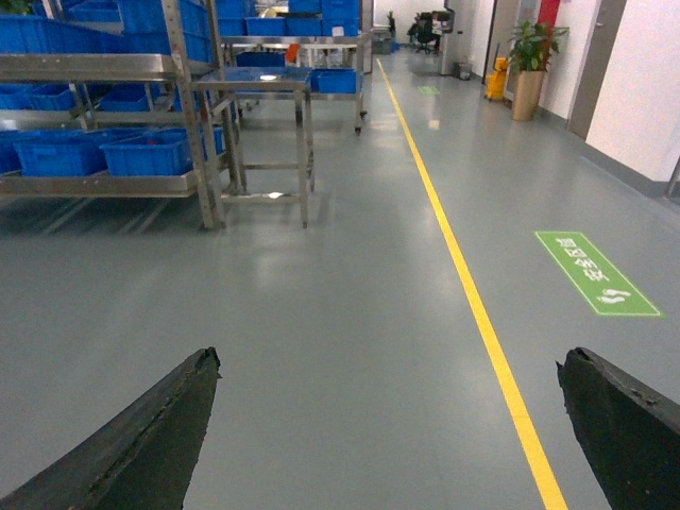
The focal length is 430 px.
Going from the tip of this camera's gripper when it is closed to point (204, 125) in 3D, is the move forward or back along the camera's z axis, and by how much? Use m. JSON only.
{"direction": "forward", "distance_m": 2.043}

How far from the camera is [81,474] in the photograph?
0.063 meters

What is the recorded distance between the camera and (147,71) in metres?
1.847

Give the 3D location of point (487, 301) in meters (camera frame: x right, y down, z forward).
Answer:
(0.602, 0.153, 1.833)

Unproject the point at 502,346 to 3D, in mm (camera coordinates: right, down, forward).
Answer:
(574, 302, 1580)

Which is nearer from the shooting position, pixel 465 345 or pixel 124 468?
pixel 124 468

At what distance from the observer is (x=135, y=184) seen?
212.5 cm

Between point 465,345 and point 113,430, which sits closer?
point 113,430

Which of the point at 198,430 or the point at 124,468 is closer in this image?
the point at 124,468

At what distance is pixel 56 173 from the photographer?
2.159 meters

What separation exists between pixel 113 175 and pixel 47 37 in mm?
626

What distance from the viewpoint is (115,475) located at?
0.207 feet

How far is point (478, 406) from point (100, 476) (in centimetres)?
142.0

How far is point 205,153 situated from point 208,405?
100.24 inches

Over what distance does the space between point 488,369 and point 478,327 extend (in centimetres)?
23.2

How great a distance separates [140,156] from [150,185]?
0.469 feet

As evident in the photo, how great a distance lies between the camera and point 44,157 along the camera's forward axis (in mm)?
2120

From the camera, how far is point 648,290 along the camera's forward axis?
6.286 feet

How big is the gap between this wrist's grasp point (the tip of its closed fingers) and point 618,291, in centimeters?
217.5

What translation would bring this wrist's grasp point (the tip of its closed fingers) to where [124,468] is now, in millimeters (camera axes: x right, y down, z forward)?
(-43, 8, -36)

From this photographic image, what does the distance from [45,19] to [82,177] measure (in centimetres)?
68.4

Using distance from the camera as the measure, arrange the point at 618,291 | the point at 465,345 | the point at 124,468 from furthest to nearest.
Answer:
the point at 618,291 → the point at 465,345 → the point at 124,468

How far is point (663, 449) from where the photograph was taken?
72 mm

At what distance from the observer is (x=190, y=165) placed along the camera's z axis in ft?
7.532

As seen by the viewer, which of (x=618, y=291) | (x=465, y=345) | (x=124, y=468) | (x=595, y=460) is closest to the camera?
(x=124, y=468)

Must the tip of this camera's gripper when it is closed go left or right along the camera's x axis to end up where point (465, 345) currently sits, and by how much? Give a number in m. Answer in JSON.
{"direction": "right", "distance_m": 0.432}

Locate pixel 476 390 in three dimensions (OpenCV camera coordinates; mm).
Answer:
(424, 410, 1397)
